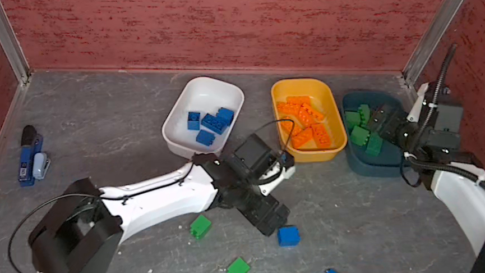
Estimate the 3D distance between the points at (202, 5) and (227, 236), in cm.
58.8
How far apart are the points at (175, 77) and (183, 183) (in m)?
0.683
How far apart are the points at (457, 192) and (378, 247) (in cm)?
38.4
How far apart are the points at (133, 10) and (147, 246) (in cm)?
60.6
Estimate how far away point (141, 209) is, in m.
0.515
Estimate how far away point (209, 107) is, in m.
1.137
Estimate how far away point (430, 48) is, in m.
1.171
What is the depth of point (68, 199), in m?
0.498
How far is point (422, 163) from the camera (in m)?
0.648
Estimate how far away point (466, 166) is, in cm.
60.6
